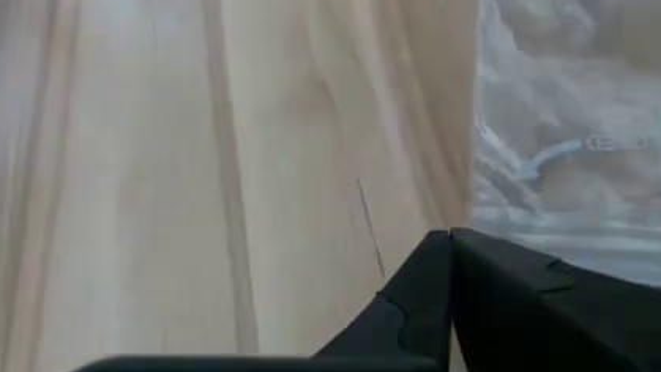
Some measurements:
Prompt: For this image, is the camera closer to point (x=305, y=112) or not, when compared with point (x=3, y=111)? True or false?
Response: true

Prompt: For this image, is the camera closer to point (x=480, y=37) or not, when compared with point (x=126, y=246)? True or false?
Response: true

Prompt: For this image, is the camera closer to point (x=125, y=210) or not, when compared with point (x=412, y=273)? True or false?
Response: false

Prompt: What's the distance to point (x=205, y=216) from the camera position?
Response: 5.9 inches

